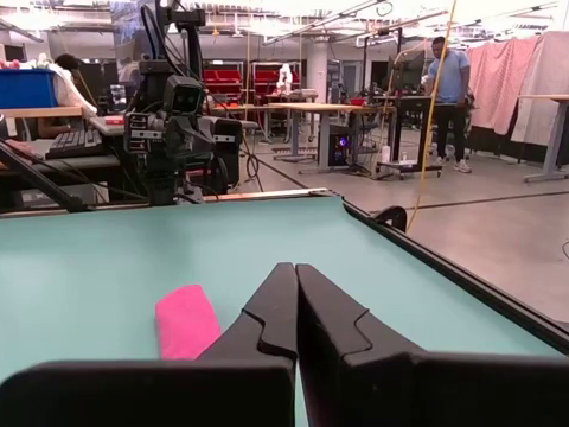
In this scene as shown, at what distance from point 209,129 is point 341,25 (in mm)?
4994

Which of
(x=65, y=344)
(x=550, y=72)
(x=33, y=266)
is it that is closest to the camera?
(x=65, y=344)

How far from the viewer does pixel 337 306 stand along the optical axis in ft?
0.255

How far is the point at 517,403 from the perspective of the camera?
1.44 inches

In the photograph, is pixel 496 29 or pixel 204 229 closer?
pixel 204 229

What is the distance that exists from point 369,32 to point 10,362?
5.363 m

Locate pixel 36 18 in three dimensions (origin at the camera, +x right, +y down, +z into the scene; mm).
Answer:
(-2830, -2223, 4112)

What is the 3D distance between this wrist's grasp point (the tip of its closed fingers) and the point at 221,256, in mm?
441

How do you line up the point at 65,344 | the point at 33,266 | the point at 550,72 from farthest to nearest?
the point at 550,72, the point at 33,266, the point at 65,344

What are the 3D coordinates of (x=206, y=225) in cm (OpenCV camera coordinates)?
(-13.4, 2.1, 64.6)

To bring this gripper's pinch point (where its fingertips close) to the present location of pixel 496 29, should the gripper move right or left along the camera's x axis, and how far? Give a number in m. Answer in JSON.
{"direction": "right", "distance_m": 2.593}

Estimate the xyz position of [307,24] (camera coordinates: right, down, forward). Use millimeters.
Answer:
(278, -2390, 4887)

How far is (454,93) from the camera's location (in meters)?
4.383

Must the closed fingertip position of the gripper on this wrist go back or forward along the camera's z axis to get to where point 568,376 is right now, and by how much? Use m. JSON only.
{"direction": "back", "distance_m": 0.072}

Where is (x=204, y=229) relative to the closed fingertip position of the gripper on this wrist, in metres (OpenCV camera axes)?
(-0.135, 0.008, 0.520)

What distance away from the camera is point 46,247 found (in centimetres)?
54.5

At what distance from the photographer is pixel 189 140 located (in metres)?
0.559

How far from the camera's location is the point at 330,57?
502.9 centimetres

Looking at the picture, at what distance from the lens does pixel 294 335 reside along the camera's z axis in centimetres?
6.8

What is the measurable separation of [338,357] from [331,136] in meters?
4.496

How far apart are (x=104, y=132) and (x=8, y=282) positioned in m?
0.624

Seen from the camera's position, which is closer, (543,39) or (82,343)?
(82,343)

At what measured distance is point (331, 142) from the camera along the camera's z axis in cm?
446.1

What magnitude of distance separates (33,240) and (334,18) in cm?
508.3

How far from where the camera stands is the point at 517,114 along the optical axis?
4.570 m

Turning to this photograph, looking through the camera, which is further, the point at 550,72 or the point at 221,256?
the point at 550,72

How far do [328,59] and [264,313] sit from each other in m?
5.367
